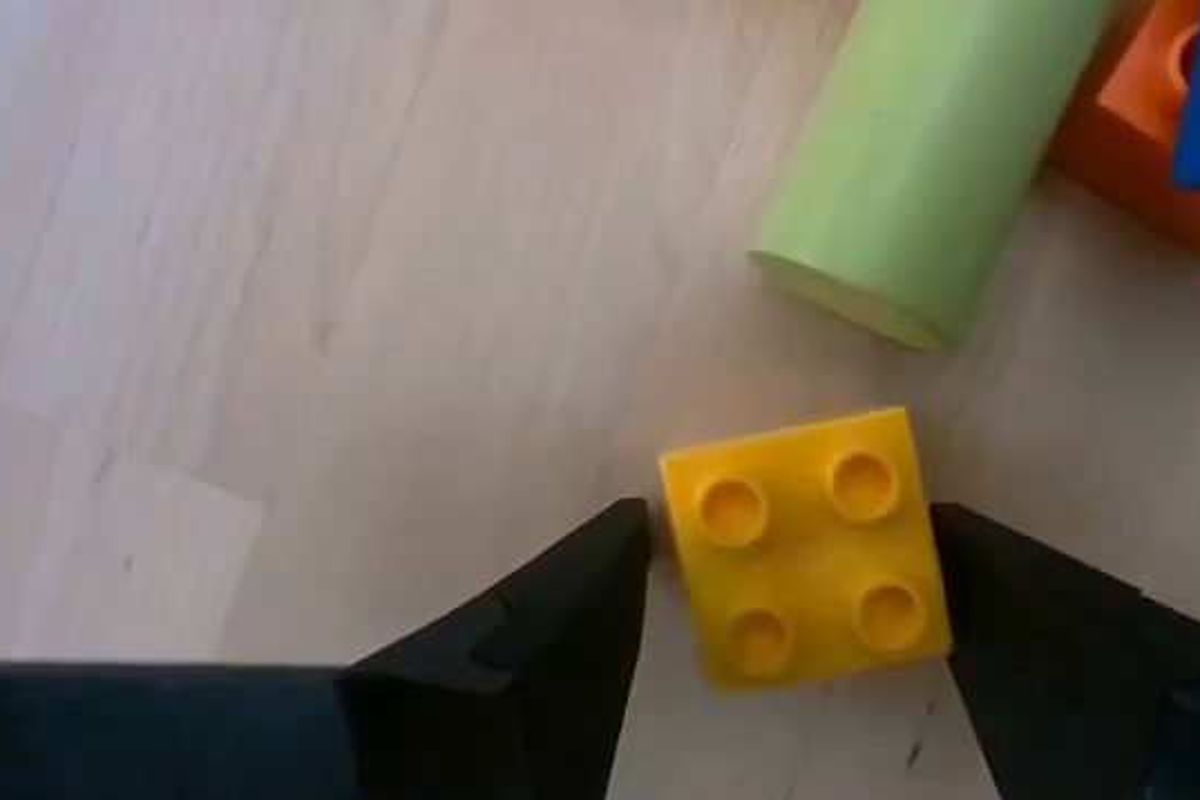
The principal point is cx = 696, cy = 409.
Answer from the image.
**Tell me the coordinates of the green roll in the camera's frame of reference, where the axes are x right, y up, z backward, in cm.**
(2.2, 2.1, -8.3)

